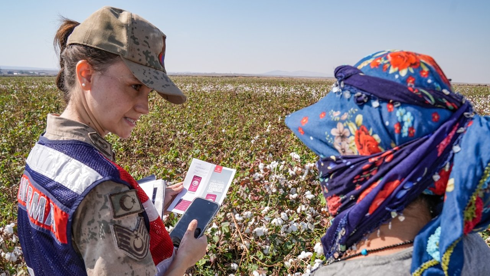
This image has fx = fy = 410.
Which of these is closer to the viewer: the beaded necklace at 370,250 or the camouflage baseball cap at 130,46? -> beaded necklace
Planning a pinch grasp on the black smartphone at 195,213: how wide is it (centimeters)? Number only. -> 6.0
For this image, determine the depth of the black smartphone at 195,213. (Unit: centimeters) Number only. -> 88.5
